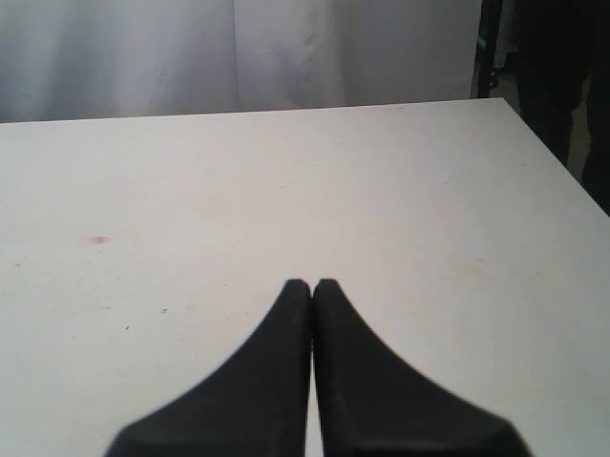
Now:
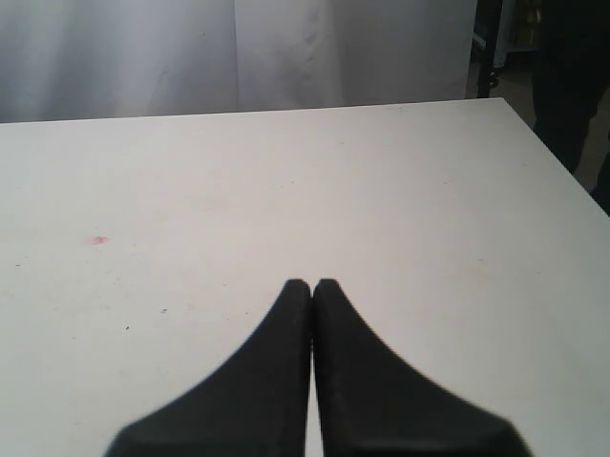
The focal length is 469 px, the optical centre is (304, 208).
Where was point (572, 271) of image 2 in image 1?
[572, 271]
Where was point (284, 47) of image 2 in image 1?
[284, 47]
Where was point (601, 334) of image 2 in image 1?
[602, 334]
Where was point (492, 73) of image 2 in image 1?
[492, 74]
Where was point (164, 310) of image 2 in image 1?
[164, 310]
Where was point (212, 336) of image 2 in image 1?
[212, 336]
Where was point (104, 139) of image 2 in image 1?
[103, 139]
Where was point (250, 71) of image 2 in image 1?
[250, 71]
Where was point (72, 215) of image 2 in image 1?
[71, 215]
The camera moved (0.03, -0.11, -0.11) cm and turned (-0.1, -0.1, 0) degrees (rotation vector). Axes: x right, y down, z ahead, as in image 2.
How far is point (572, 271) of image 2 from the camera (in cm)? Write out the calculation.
Same point in image 1: (572, 271)
Lens distortion: small
Corrected for the turn = (572, 271) rotated by (0.1, 0.1, 0) degrees = (573, 270)
Shift in x = 573 - 572 = 1 px, too small to triangulate
Depth ≈ 37.9 cm
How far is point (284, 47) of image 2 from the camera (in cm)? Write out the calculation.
Same point in image 1: (284, 47)
Lens distortion: small
Corrected for the turn = (284, 47) rotated by (0.1, 0.1, 0) degrees = (285, 46)
Shift in x = 285 - 284 = 1 px, too small to triangulate
Depth ≈ 79.2 cm
